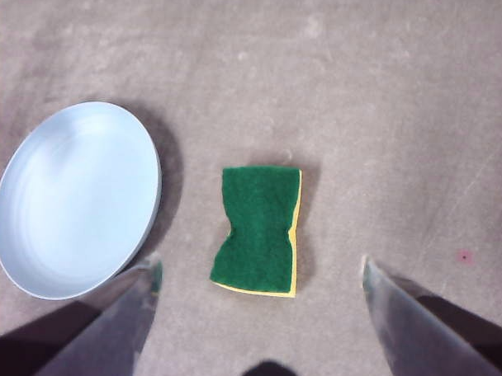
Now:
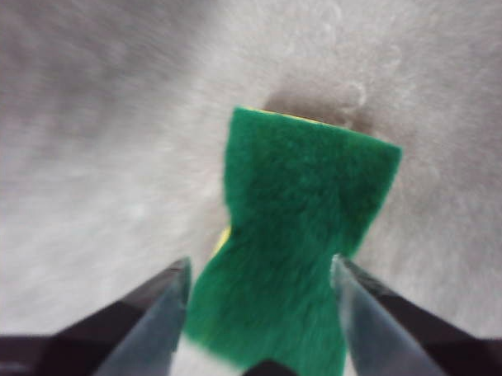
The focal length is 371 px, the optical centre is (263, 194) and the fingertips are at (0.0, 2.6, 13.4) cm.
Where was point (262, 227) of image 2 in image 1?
[242, 219]
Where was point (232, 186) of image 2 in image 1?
[227, 205]
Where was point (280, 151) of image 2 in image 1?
[244, 181]
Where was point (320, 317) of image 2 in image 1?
[275, 253]
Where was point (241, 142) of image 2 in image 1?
[227, 183]
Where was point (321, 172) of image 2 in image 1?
[264, 186]
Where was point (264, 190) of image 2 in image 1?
[240, 201]
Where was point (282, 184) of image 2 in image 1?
[247, 195]
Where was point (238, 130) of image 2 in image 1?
[225, 178]
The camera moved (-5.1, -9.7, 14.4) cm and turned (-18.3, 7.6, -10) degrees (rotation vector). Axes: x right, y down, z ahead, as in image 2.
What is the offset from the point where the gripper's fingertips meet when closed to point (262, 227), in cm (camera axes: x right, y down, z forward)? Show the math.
Same point in image 1: (242, 219)
Lens distortion: small
With the camera's turn undone = (242, 219) rotated by (18.3, -7.6, 10) degrees = (197, 89)
Shift in y = 89 - 227 = -138 px
Pixels from centre = 89 - 194 = -105 px
Depth = (focal length * move down - pixels from centre * move ahead) / shift = (371 * (-9.7) - (-105) * 14.4) / (-138) = (-3598.7 - (-1512)) / (-138) = -2086.7 / (-138) = 15.1 cm
Right of the camera = (x - centre x) * depth / focal length = (262 - 263) * 15.1 / 371 = 0.0 cm
Down from the camera = (y - centre y) * depth / focal length = (227 - 194) * 15.1 / 371 = 1.3 cm
Offset = (right, down, depth) - fingertips = (0.0, 1.3, 15.1) - (0.0, 2.6, 13.4) = (0.0, -1.3, 1.7) cm
Would the fingertips close on that exact spot? no
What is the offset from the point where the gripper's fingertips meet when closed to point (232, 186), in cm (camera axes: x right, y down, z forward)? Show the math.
Same point in image 1: (227, 205)
Lens distortion: small
With the camera's turn undone = (227, 205) rotated by (18.3, -7.6, 10) degrees = (183, 71)
Shift in y = 71 - 186 = -115 px
Pixels from centre = 71 - 194 = -123 px
Depth = (focal length * move down - pixels from centre * move ahead) / shift = (371 * (-9.7) - (-123) * 14.4) / (-115) = (-3598.7 - (-1771.2)) / (-115) = -1827.5 / (-115) = 15.9 cm
Right of the camera = (x - centre x) * depth / focal length = (232 - 263) * 15.9 / 371 = -1.3 cm
Down from the camera = (y - centre y) * depth / focal length = (186 - 194) * 15.9 / 371 = -0.3 cm
Offset = (right, down, depth) - fingertips = (-1.3, -0.3, 15.9) - (0.0, 2.6, 13.4) = (-1.3, -2.9, 2.5) cm
Would the fingertips close on that exact spot? no
